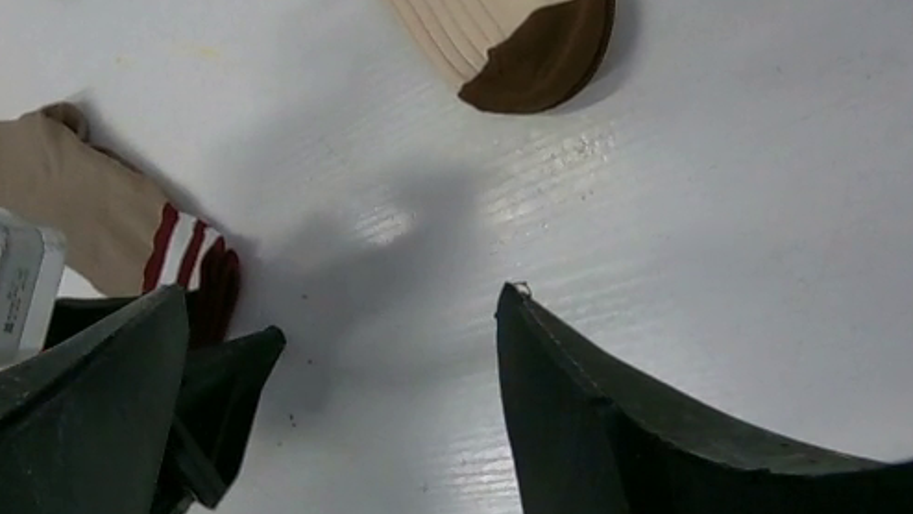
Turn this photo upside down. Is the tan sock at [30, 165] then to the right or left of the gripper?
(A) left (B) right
B
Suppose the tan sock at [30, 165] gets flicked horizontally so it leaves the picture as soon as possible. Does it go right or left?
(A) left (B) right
A
